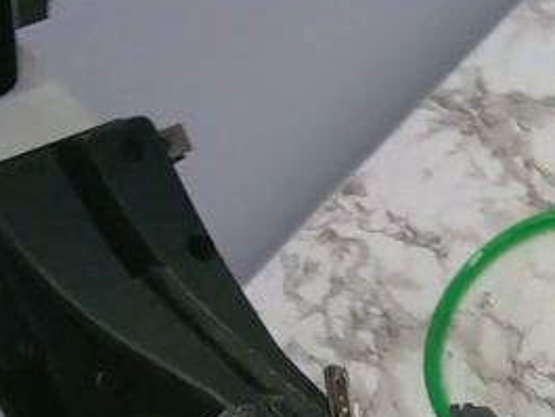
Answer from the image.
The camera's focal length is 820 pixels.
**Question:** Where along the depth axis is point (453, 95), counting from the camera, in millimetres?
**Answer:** Approx. 785 mm

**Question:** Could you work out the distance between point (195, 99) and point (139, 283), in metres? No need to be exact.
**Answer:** Approx. 0.58 m

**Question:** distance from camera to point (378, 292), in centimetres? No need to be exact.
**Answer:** Approx. 67 cm

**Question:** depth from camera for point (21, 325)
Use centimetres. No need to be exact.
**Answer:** Approx. 22 cm

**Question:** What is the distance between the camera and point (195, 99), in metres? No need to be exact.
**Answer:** Approx. 0.78 m

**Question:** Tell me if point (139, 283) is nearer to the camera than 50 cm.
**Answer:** Yes

